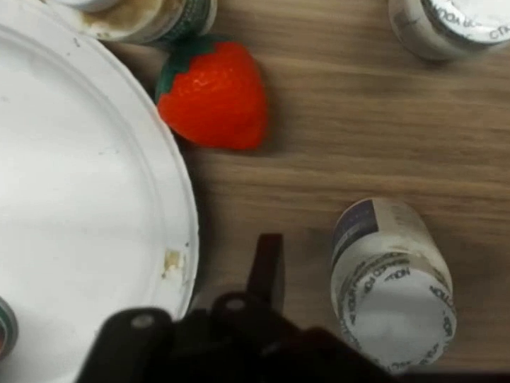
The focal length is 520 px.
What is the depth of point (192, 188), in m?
0.231
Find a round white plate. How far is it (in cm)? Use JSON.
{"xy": [33, 204], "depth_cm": 25.4}
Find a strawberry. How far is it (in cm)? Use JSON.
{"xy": [209, 91], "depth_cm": 20.1}
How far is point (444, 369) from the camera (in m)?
0.272
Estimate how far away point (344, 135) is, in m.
0.246
